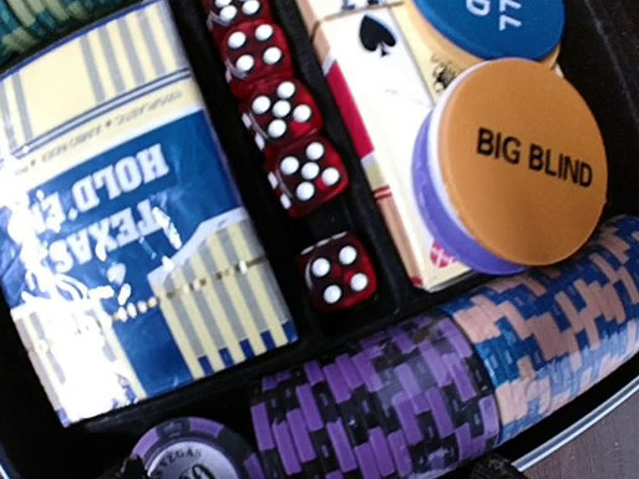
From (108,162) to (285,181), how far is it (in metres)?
0.042

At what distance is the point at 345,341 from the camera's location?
102 mm

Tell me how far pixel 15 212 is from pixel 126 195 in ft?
0.097

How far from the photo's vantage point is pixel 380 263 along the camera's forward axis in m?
0.105

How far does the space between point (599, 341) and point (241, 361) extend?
0.283ft

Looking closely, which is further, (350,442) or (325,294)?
(325,294)

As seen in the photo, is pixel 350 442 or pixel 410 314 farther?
pixel 410 314

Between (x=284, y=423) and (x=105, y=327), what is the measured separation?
46 mm

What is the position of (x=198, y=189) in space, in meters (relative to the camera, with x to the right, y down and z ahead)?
(-0.026, -0.011, 0.089)

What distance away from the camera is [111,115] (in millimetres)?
85

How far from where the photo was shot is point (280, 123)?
99 millimetres

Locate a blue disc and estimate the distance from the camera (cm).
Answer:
(483, 1), 8.8 cm

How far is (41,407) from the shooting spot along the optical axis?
92 mm

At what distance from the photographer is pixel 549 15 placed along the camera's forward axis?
0.091 m

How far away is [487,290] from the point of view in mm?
98

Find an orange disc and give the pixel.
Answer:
(521,163)

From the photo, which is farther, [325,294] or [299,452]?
[325,294]

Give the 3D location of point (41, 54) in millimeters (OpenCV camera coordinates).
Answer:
(-68, -47, 82)

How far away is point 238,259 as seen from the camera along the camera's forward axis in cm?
9.1

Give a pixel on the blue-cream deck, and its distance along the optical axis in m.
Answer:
[110,263], 0.086 m
